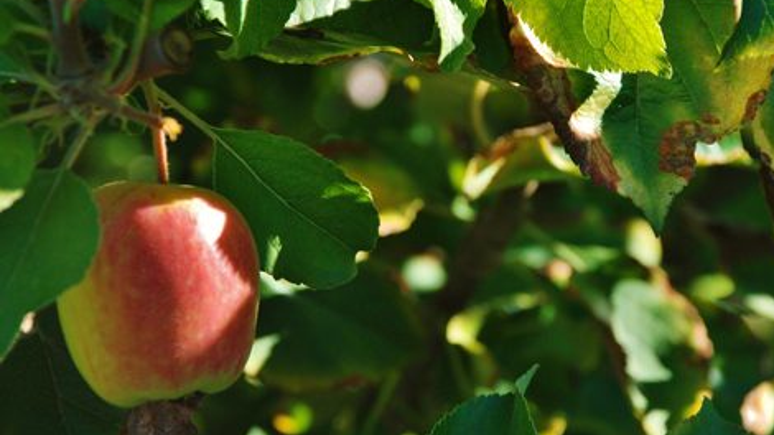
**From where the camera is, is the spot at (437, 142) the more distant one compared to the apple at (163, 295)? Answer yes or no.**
Yes

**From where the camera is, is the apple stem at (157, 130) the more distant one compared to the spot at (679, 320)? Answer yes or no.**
No

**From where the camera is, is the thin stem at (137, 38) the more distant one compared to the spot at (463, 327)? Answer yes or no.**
No

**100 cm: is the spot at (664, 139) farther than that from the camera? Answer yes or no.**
No

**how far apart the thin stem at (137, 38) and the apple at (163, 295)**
7.7 cm

